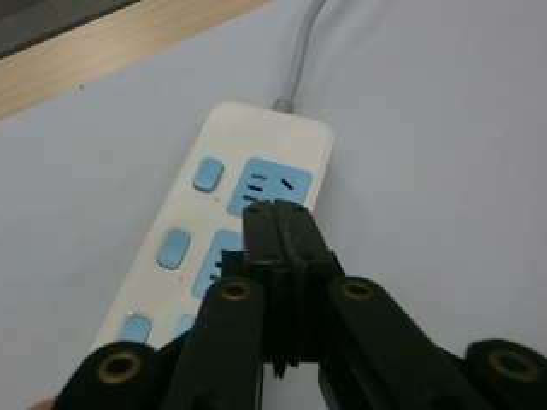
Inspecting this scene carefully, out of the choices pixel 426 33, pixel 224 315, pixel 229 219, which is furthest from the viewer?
pixel 426 33

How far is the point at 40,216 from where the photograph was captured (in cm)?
21.2

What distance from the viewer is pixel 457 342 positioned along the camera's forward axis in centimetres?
18.1

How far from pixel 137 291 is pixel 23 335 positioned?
0.252 feet

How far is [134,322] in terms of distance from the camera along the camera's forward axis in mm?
156

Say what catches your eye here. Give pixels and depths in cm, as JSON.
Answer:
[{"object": "power strip", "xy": [221, 231], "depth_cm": 17.4}]

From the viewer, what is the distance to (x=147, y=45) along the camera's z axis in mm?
312

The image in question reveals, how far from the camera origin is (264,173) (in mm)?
188

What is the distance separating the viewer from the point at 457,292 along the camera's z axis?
0.192 metres

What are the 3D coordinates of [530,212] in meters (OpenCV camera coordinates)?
(0.138, 0.004, 0.211)

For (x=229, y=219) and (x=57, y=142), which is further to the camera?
(x=57, y=142)

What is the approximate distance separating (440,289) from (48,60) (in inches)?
13.64

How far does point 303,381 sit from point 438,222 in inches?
4.34

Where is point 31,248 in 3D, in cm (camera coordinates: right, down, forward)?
(-14.0, 2.5, 20.3)

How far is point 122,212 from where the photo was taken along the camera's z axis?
213mm

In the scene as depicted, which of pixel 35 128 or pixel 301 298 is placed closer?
pixel 301 298

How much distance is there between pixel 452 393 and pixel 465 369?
0.012 meters

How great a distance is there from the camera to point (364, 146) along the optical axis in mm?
231
